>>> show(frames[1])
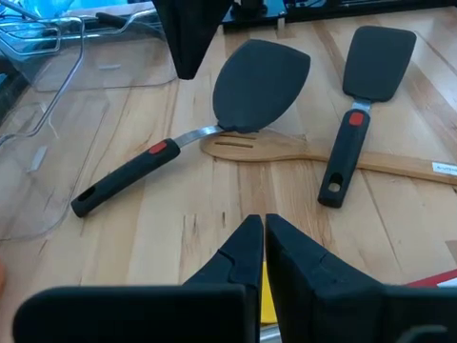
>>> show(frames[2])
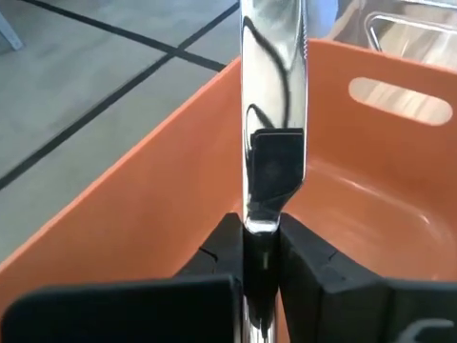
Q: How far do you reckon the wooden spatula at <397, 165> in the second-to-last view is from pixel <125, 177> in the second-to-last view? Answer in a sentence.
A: The segment joining the wooden spatula at <397, 165> in the second-to-last view and pixel <125, 177> in the second-to-last view has a length of 10.5 inches.
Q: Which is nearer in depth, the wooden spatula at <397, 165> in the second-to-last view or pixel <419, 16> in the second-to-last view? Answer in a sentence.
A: Of the wooden spatula at <397, 165> in the second-to-last view and pixel <419, 16> in the second-to-last view, the one in front from the camera's view is the wooden spatula at <397, 165> in the second-to-last view.
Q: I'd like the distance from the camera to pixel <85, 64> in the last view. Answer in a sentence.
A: Measured from the camera, pixel <85, 64> in the last view is 79.0 inches away.
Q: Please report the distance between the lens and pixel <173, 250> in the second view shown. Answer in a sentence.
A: The distance from the camera to pixel <173, 250> in the second view shown is 6.4 inches.
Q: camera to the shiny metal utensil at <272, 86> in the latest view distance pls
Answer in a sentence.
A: Along the camera's viewing axis, the shiny metal utensil at <272, 86> in the latest view is 3.4 inches out.
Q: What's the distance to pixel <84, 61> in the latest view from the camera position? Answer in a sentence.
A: Looking through the camera, pixel <84, 61> in the latest view is about 80.1 inches away.
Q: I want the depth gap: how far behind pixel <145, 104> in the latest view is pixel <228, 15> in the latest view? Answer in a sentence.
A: With pixel <145, 104> in the latest view set to zero depth, pixel <228, 15> in the latest view sits at 18.6 inches.
